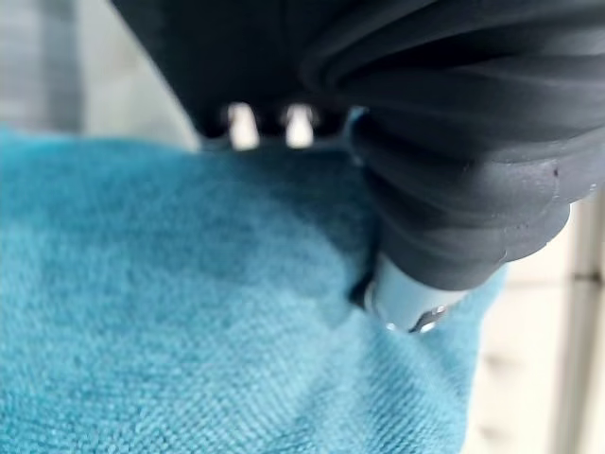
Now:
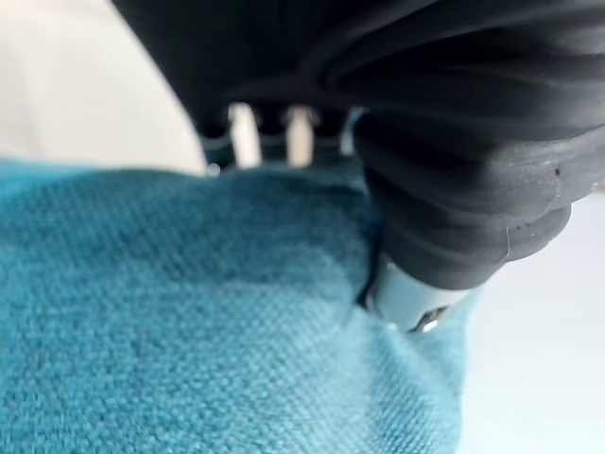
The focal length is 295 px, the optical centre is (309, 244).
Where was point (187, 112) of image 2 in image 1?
on the gripper
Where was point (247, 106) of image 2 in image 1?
on the gripper
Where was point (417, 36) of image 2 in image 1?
on the gripper
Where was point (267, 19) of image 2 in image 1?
on the gripper
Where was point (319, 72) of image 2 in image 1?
on the gripper
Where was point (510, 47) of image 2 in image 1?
on the gripper
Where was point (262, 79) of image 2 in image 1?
on the gripper
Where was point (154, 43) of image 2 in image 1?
on the gripper
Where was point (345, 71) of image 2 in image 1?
on the gripper
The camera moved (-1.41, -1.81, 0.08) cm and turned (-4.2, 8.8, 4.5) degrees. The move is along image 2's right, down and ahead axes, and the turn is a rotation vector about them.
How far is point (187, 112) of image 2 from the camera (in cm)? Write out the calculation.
Match in image 1: it moves with the camera, so can't triangulate
Depth by eye ≈ 9.1 cm
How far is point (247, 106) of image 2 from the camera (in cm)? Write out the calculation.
Match in image 1: it moves with the camera, so can't triangulate
Depth by eye ≈ 9.6 cm
